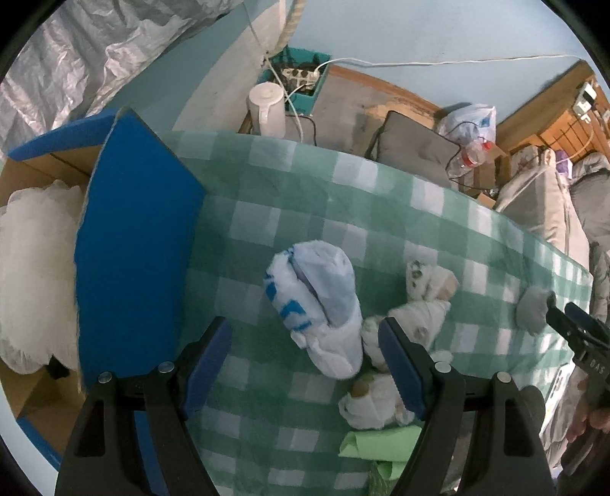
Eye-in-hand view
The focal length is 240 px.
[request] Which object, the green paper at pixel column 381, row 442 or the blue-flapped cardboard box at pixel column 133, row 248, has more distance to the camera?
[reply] The green paper.
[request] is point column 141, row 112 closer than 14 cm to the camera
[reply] Nope.
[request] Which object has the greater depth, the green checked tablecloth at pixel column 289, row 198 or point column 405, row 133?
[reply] Point column 405, row 133.
